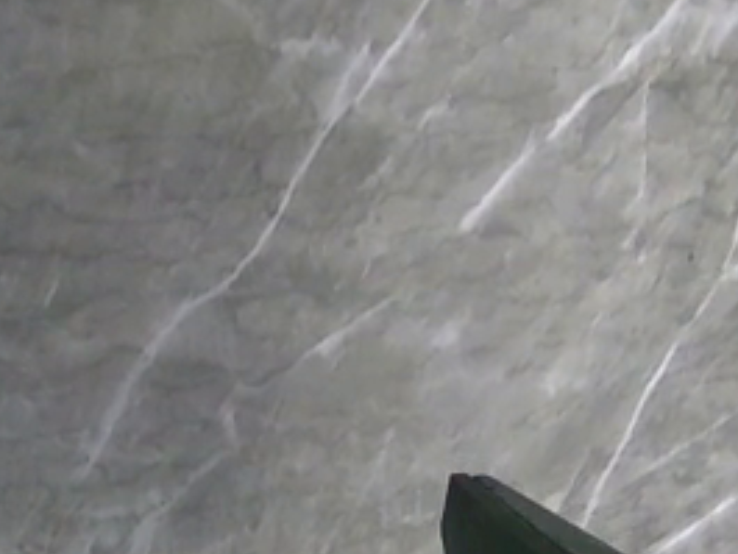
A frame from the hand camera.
Q: Please tell me the depth of the spot at column 168, row 371 as seen from the camera. Use centimeters. Roughly is fine.
A: 24
Q: How much distance separates the camera from the spot at column 388, row 483? Use centimeters. Roughly is fine.
A: 27
Q: Relative to the camera, is the spot at column 728, row 201 farther off than the spot at column 293, row 315?
A: yes
Q: So how far is the spot at column 54, row 466 from the spot at column 388, row 483? Use centimeters. Roughly is fine.
A: 9
Q: Based on this photo, what's the distance between the spot at column 572, row 494 and the spot at column 168, row 371? Use centimeters. Roughly is fine.
A: 13
Q: The spot at column 54, row 466 and the spot at column 572, row 494: which is further from the camera?
A: spot at column 572, row 494
Q: Give me the range from the camera to the spot at column 143, row 449. Use centimeters. Roughly is fine.
A: 24
Q: Find the real distance, not the image one, between the spot at column 728, row 201 and the spot at column 143, row 449. Use centimeters. Roughly is fine.
A: 16
